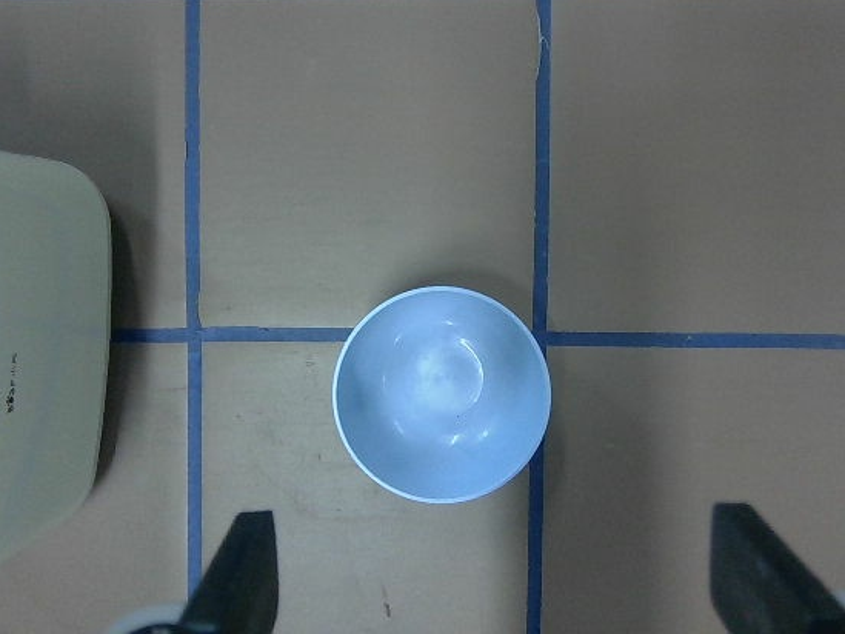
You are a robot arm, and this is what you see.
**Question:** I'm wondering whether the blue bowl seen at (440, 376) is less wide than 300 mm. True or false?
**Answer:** True.

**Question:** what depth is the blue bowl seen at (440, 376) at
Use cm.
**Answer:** 49.3 cm.

